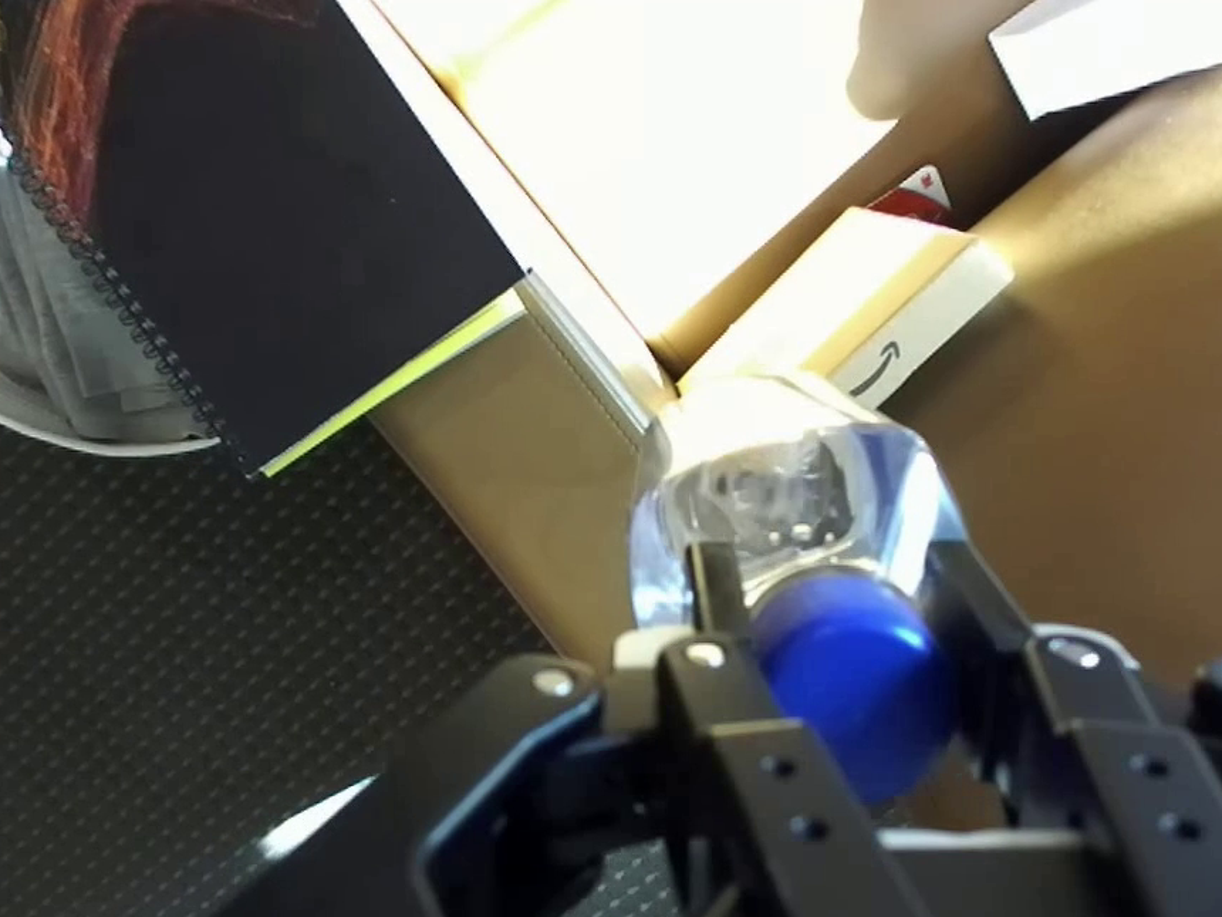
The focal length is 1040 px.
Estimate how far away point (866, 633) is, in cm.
15.0
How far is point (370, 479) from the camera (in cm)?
113.2
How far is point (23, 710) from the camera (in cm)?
121.5
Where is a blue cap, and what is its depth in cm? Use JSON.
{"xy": [854, 677], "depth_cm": 15.1}
